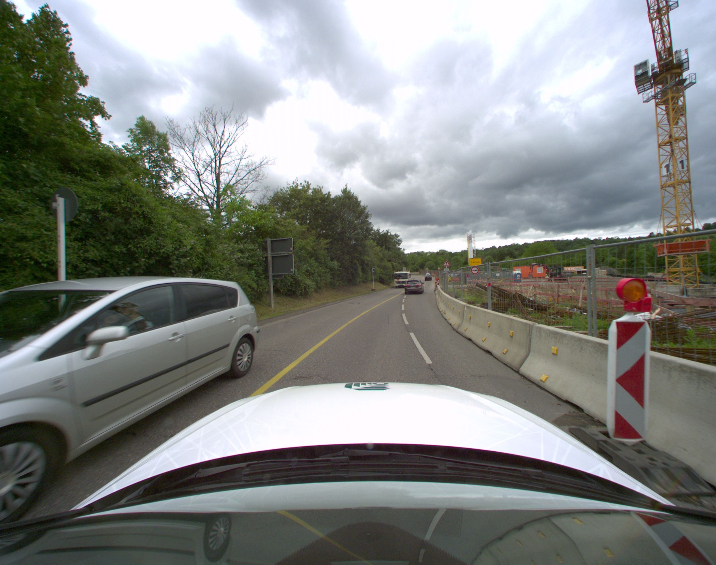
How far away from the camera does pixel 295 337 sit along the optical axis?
286 inches

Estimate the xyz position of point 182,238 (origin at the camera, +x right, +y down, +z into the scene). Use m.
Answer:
(-5.32, -1.24, 7.88)

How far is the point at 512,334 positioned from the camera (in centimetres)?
498

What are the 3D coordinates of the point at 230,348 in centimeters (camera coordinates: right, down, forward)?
(-195, 98, 395)

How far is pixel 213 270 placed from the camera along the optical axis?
975 cm

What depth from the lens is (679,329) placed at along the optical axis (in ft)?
20.3

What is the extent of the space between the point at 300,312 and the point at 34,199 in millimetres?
8917

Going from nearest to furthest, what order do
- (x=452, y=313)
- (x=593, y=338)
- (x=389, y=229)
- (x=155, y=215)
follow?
(x=593, y=338) < (x=155, y=215) < (x=452, y=313) < (x=389, y=229)

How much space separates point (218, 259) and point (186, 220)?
205 centimetres

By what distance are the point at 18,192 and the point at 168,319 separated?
574cm

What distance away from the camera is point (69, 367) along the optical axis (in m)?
2.04

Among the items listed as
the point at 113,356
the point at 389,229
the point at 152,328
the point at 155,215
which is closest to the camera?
the point at 113,356

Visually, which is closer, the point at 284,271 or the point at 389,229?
the point at 284,271

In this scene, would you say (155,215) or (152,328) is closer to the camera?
(152,328)

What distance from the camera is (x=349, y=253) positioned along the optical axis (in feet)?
88.2

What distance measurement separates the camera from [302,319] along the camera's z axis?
10.6m

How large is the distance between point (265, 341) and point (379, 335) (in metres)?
3.30

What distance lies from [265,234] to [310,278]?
5.25 meters

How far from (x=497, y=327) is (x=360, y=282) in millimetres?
29402

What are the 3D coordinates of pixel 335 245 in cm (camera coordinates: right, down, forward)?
(-269, -338, 2591)

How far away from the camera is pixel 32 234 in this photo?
199 inches

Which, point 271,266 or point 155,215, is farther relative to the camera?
point 271,266

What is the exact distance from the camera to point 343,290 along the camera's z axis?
26.6 metres
